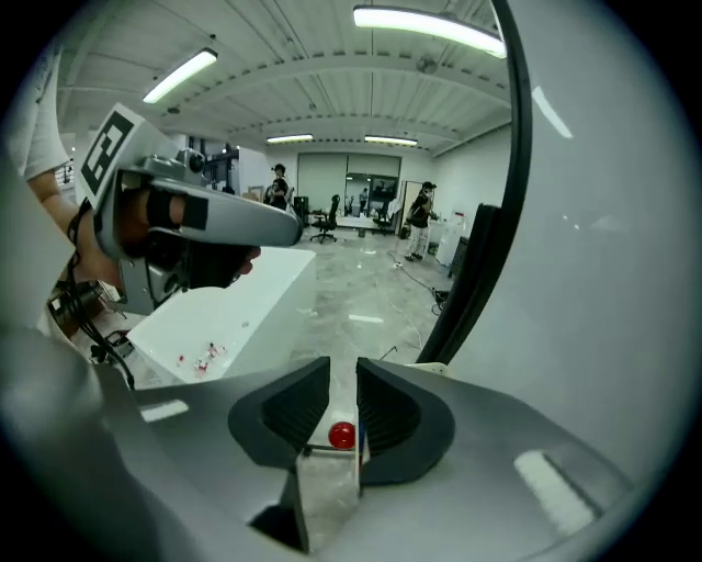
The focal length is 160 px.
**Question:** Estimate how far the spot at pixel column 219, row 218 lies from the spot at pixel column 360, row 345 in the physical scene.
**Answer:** 154.0 cm

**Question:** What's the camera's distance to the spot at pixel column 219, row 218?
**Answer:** 7.6 cm

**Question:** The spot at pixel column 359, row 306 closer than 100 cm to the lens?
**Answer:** nope

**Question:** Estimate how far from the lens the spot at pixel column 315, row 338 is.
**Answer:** 149.1 cm

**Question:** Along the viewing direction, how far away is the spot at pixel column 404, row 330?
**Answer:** 162.1 cm

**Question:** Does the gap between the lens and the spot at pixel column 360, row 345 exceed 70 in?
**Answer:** nope

